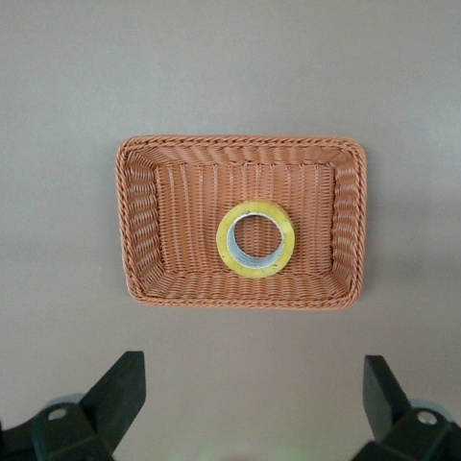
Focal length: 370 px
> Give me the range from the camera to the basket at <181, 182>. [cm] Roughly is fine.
57 cm.
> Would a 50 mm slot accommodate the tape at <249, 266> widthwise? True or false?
False.
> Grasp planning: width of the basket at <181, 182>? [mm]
243 mm.
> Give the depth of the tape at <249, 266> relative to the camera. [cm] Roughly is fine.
55 cm.
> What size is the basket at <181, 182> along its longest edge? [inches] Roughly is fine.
14 in.
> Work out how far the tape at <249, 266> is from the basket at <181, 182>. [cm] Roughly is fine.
17 cm.
